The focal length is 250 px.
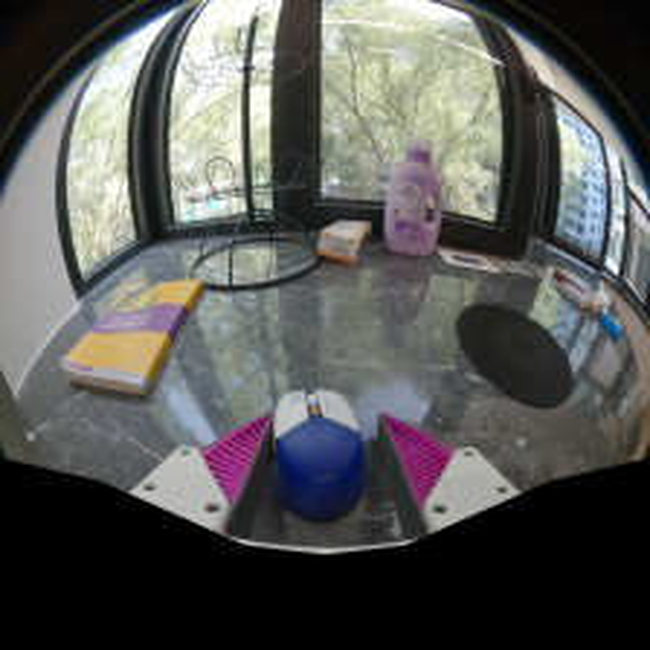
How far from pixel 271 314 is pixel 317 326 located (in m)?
0.067

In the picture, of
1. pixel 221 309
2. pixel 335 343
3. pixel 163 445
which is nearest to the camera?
pixel 163 445

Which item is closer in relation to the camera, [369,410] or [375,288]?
[369,410]

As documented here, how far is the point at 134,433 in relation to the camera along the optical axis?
0.170 m

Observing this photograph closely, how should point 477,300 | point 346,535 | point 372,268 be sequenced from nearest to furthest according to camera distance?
point 346,535
point 477,300
point 372,268

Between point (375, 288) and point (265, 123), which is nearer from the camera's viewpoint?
point (375, 288)

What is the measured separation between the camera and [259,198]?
0.619 m

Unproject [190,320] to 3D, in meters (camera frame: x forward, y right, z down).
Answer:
(0.318, -0.188, -0.005)

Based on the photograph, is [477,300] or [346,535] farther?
[477,300]

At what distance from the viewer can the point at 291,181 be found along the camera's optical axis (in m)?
0.547

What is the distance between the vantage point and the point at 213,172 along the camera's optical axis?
0.575 m

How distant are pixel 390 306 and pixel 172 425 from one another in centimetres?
30.9

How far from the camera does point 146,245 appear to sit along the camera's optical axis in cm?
61.9

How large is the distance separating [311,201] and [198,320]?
415 mm

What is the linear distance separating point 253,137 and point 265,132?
1.47 inches

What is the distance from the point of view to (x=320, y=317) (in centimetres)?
32.8

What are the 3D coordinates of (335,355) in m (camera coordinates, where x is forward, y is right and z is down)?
(0.271, 0.010, 0.033)

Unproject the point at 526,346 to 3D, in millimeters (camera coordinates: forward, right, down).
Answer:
(275, 288, 32)

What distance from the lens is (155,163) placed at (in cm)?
51.7

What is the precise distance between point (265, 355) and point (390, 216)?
0.401 metres

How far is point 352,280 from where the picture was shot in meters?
0.417

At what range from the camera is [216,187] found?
1.975 ft

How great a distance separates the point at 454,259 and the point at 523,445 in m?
0.462
